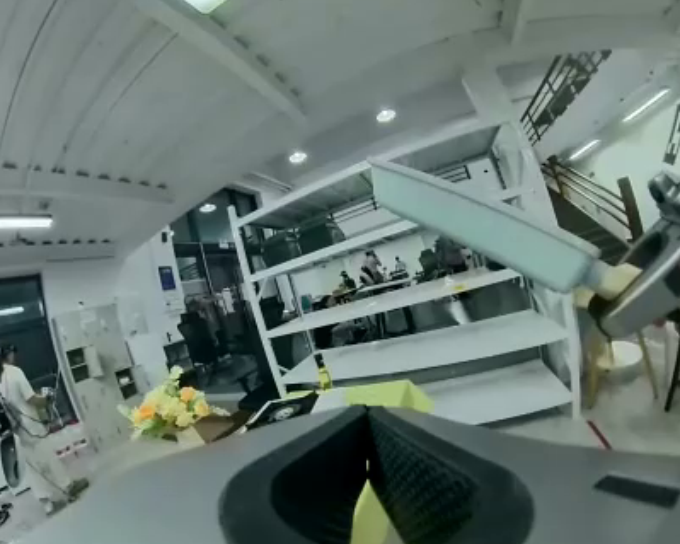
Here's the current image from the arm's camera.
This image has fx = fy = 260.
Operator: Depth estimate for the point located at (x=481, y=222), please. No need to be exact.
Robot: 16 centimetres
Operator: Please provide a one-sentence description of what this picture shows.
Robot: The picture shows a tilted, wide-angle view of an indoor workspace with a large, mostly empty shelving unit, a bunch of orange and yellow flowers, a staircase, people in the background, and dark gripper jaws in the foreground.
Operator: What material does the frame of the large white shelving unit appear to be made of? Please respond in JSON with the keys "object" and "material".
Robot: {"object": "shelving unit frame", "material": "painted metal"}
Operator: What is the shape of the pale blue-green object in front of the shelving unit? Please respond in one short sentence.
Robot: It is a long, flat, roughly rectangular shape.
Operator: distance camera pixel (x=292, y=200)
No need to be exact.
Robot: 168 centimetres
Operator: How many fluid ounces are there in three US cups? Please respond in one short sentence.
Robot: Three US cups contain 24 US fluid ounces.
